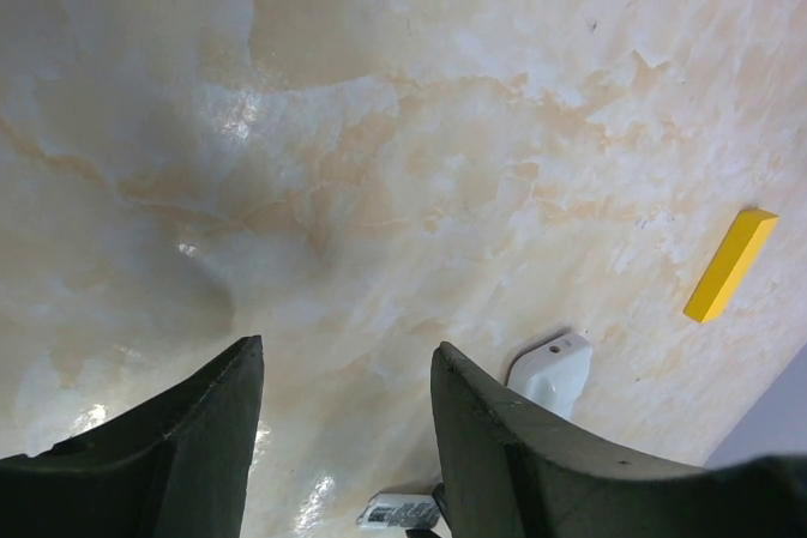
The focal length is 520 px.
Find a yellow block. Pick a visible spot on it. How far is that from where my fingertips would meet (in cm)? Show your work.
Where the fingertips would meet: pixel (343, 355), depth: about 14.9 cm
Yellow block: pixel (752, 227), depth: about 30.9 cm
Ahead = object depth - fingertip depth = 30.9 - 14.9 = 16.0 cm
Right of the fingertips: about 24.7 cm
Down from the fingertips: about -5.6 cm
Straight-line distance = sqrt(ahead^2 + right^2 + down^2) = sqrt(16.0^2 + 24.7^2 + (-5.6)^2) = 30.0 cm
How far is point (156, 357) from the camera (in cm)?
14.8
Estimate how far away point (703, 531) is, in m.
0.04
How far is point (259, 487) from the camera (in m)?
0.20
